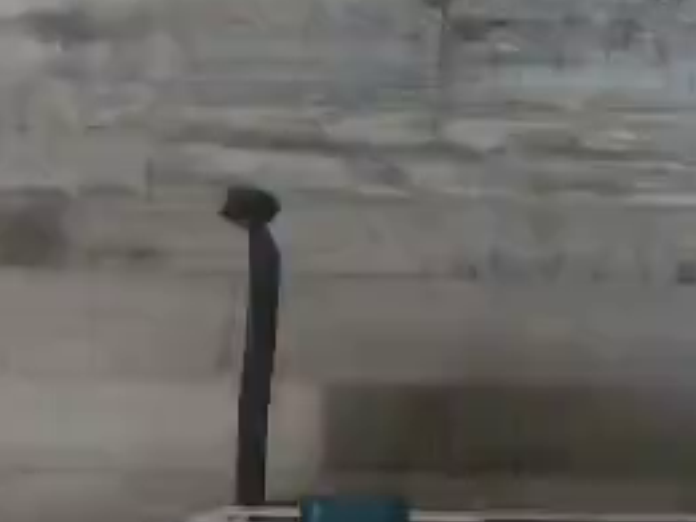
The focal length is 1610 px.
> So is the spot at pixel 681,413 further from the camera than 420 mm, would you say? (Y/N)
Y
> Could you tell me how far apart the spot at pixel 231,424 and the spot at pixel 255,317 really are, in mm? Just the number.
67
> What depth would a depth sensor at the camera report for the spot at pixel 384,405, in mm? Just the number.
990
